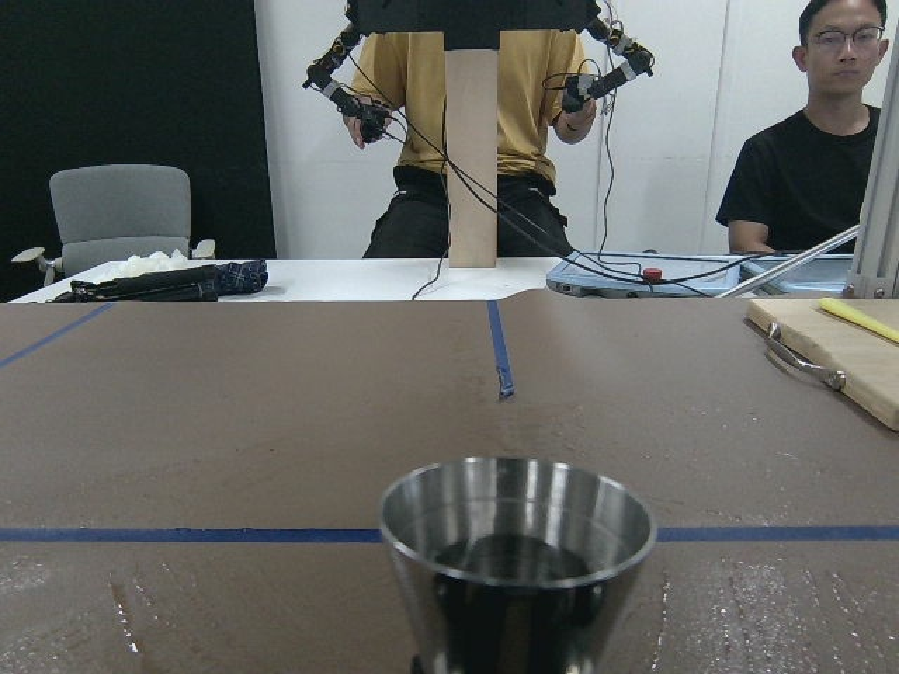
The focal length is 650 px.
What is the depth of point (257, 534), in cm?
30.8
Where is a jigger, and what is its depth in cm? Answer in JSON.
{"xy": [516, 553], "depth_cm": 21.4}
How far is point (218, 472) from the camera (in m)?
0.363
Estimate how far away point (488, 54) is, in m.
1.157
